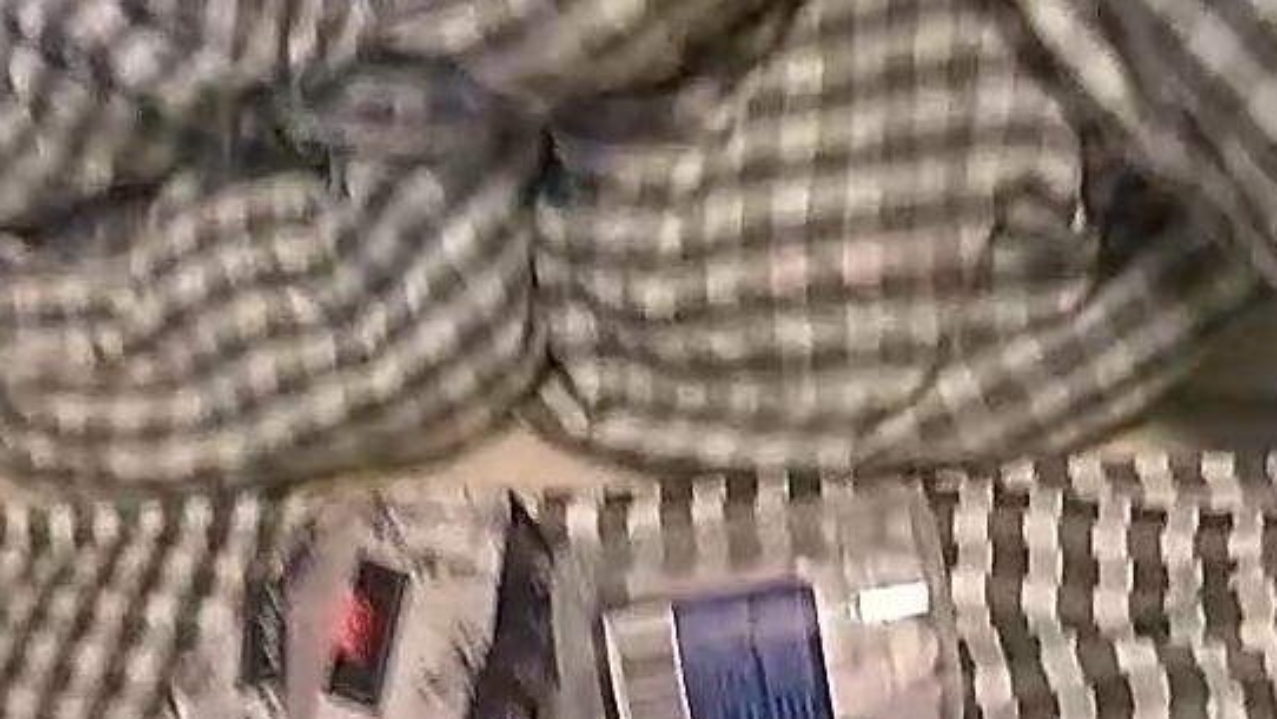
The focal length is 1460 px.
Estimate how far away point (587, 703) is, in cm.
32.2
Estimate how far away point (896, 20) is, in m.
0.37
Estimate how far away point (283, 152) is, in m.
0.44
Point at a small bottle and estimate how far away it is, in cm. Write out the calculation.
Pixel: (792, 644)
Opposite edges: (559, 680), (947, 614)
Apparent span = √((947 − 559)² + (680 − 614)²) = 394 px
Actual span ≈ 8.7 cm
Distance = focal length × actual span / apparent span = 1460 × 8.7 / 394 = 32.2 cm
